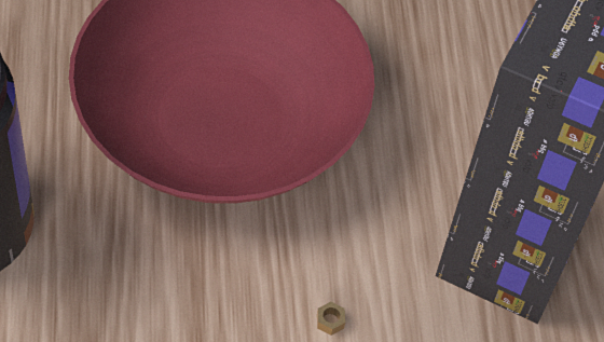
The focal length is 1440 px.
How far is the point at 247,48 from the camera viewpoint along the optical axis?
3.136ft

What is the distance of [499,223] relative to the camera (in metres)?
0.806

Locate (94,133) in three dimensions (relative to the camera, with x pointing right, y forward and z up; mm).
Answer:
(-125, 864, 23)

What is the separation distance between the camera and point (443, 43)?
3.219 ft

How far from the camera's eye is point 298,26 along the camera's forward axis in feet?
3.104

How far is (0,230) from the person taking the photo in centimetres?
82.0

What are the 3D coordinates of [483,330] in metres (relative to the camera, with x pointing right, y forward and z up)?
(0.108, 0.862, -0.095)

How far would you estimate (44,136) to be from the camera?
0.915 metres

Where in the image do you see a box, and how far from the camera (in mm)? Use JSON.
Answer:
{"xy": [550, 140], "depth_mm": 730}

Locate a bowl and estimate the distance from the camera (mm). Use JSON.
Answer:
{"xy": [221, 79], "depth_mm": 946}

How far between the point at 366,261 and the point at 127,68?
0.201 metres

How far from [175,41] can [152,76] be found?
1.15 inches

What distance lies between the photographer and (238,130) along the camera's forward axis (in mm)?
924

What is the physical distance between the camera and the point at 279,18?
0.950 meters
